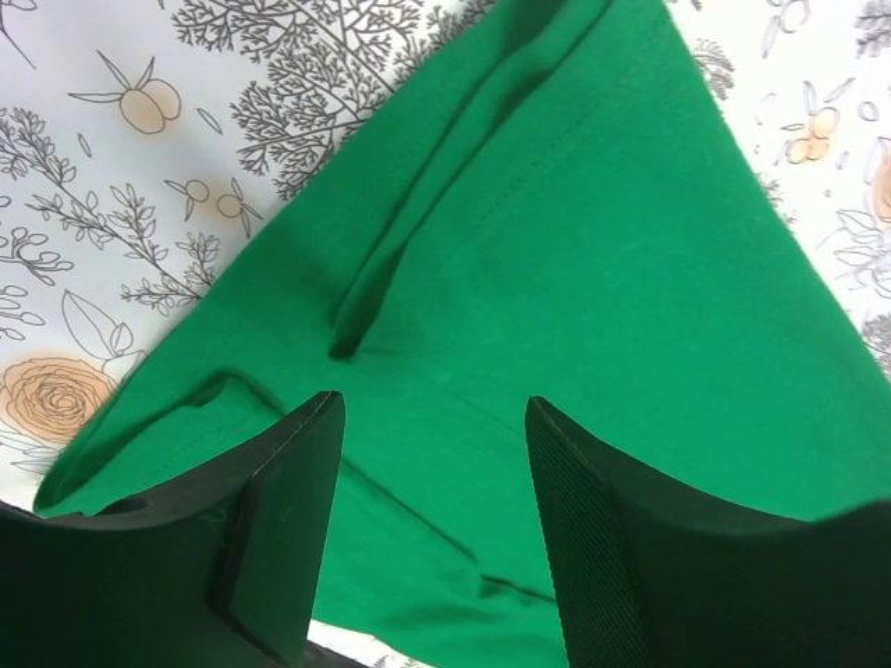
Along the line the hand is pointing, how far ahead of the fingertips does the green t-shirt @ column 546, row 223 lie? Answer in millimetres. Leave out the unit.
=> 54
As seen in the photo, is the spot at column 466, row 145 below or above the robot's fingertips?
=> above
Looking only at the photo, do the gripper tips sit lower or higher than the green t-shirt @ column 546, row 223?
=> lower
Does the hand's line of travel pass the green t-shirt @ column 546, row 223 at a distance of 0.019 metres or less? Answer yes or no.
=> no
